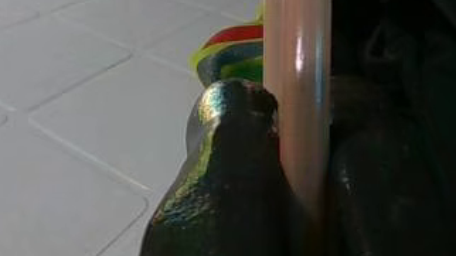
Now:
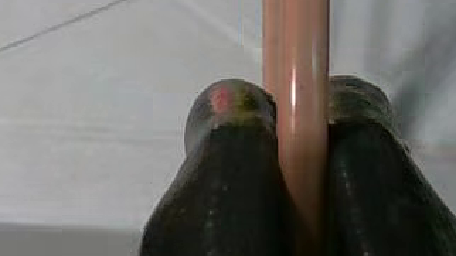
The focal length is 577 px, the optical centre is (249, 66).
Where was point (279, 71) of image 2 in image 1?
moved
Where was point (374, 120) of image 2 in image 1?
on the gripper
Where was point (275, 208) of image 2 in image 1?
on the gripper
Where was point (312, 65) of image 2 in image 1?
moved
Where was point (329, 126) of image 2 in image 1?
on the gripper
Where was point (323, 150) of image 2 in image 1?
on the gripper
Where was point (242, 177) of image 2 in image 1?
on the gripper
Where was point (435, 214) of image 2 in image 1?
on the gripper
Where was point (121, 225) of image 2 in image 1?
out of view
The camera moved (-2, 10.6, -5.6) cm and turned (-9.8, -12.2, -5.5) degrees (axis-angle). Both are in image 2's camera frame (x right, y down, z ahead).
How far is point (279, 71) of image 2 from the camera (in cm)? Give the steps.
Match in image 1: it moved, so can't triangulate
Estimated depth ≈ 7.7 cm
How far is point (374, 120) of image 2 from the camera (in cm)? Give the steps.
Match in image 1: it moves with the camera, so can't triangulate
Estimated depth ≈ 7.5 cm
